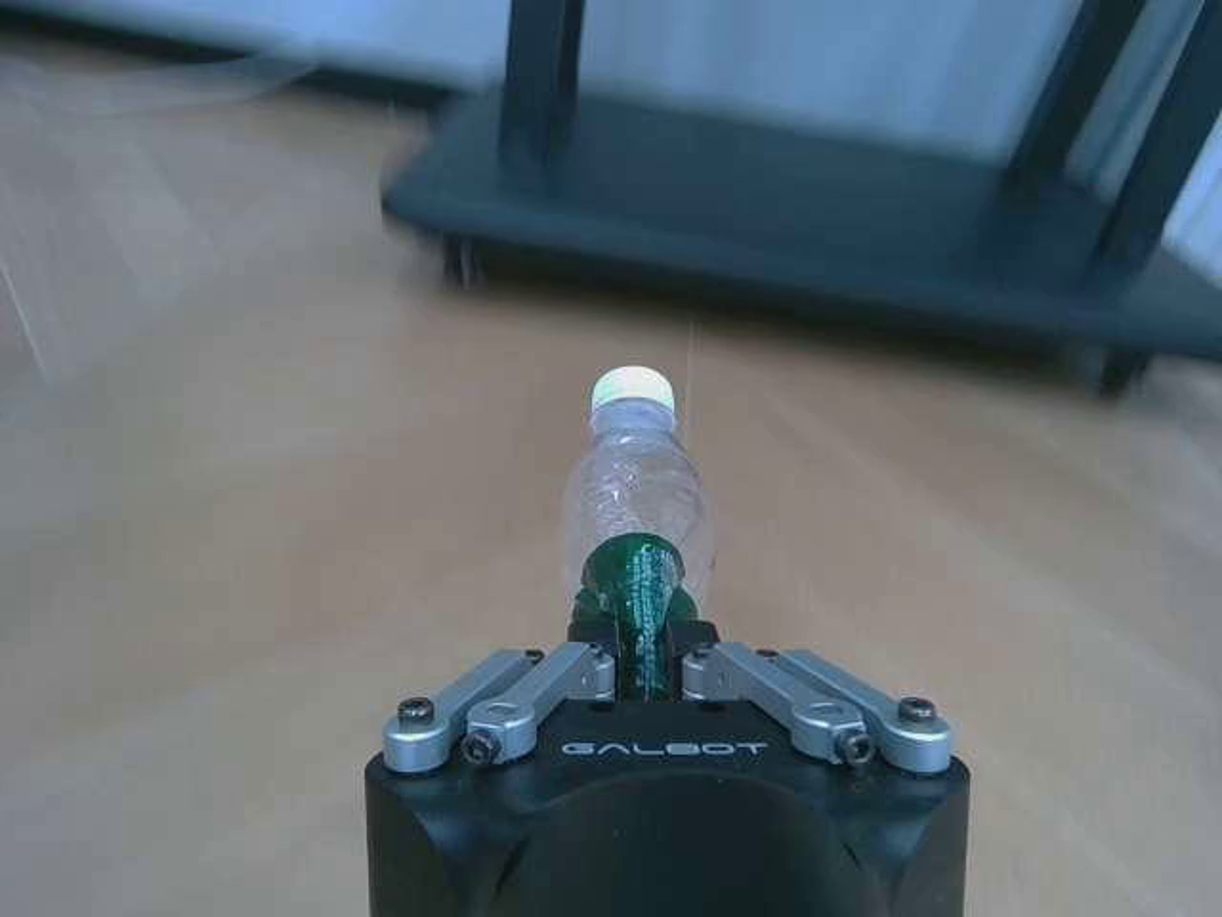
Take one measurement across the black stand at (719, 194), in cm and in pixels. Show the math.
True size ≈ 64.3 cm
Opposite edges: (386, 194), (1177, 194)
Apparent size = 1177 − 386 = 791 px
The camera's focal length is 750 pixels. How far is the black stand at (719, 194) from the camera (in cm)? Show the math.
Depth = focal length × true size ÷ apparent size = 750 × 64.3 ÷ 791 = 61.0 cm
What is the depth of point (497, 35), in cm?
87.9
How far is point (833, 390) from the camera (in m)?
0.616
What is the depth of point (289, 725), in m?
0.316
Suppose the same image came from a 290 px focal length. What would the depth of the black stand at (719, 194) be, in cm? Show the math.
Depth = focal length × true size ÷ apparent size = 290 × 64.3 ÷ 791 = 23.6 cm
